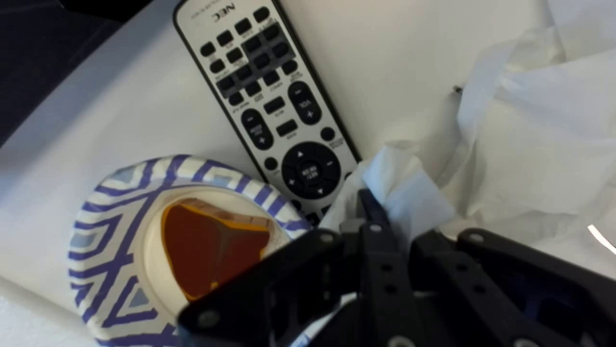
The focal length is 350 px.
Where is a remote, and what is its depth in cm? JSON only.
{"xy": [240, 40], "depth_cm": 17.5}
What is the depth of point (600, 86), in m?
0.125
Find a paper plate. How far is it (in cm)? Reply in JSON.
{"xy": [129, 298], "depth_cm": 19.7}
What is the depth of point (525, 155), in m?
0.152
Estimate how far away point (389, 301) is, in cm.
8.3
